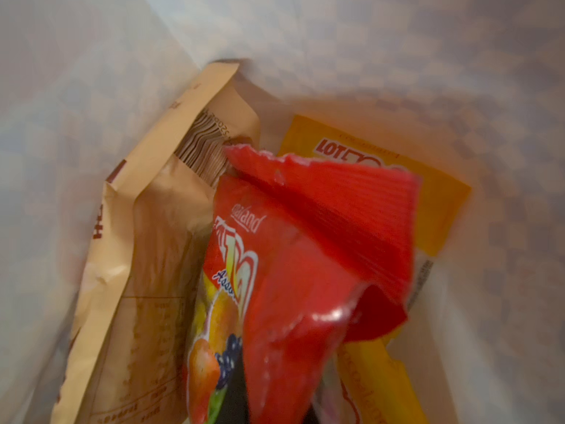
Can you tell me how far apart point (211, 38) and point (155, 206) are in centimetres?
8.0

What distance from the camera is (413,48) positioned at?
8.9cm

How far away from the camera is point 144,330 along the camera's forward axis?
0.111m

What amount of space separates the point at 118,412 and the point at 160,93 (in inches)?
5.59

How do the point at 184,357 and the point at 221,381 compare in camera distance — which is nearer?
the point at 221,381

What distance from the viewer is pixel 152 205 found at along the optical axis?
11.2cm

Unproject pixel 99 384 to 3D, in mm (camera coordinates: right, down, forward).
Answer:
(-72, 63, 91)

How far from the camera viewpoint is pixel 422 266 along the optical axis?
176mm

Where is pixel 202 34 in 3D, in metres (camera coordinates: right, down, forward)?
(-0.038, -0.079, 0.114)

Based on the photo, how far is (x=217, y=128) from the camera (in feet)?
0.405

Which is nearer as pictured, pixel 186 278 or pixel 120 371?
pixel 120 371

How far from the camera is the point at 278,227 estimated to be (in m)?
0.087

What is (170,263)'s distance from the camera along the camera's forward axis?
130 mm

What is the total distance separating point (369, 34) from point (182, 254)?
0.129 m

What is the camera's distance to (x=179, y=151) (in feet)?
0.367

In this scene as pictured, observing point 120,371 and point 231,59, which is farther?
point 231,59

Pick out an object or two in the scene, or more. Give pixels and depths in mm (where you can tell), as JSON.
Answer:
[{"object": "red packet", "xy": [295, 259]}, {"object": "pale-orange packet", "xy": [150, 259], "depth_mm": 114}, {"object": "yellow packet", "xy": [439, 206]}]

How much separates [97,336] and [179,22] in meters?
0.130
